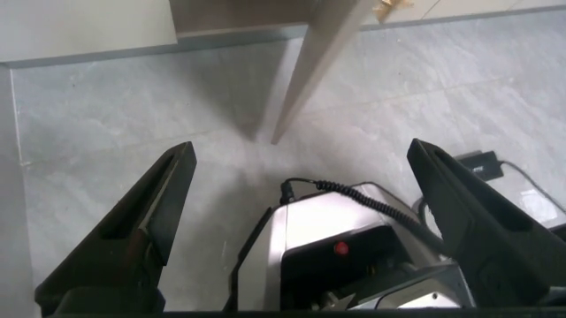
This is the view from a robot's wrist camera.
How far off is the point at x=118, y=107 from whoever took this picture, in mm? The point at x=118, y=107 sits about 834 mm away.
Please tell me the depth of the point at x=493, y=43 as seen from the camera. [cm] Close to 125.7 cm.
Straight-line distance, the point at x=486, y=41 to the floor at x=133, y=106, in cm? Around 145.4 cm.
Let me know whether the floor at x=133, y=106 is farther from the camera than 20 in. yes
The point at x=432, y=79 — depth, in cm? Roughly 113.1 cm.
